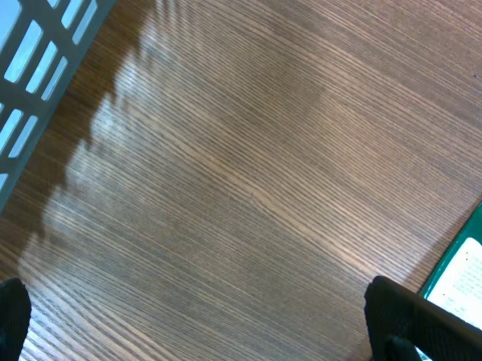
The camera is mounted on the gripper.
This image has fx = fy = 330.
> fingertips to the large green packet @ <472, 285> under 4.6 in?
No.
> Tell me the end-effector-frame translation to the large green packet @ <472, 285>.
Right: 8.1 in, down: 4.2 in, forward: 4.5 in.
